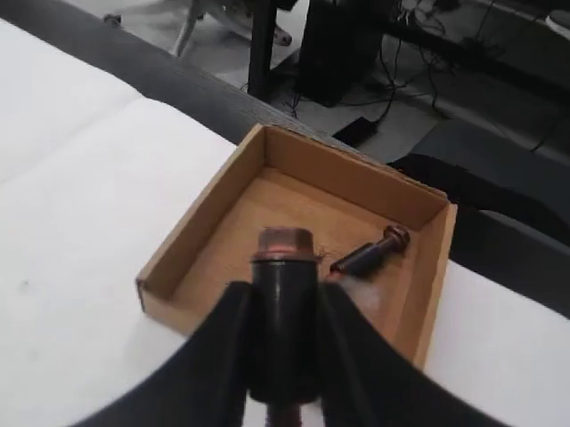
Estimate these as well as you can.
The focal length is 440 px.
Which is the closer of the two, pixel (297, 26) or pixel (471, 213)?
pixel (471, 213)
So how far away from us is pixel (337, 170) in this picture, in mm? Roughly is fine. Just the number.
331
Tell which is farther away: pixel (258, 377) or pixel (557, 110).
pixel (557, 110)
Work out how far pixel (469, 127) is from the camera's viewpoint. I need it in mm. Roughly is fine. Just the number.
970
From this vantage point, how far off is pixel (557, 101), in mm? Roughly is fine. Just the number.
1803
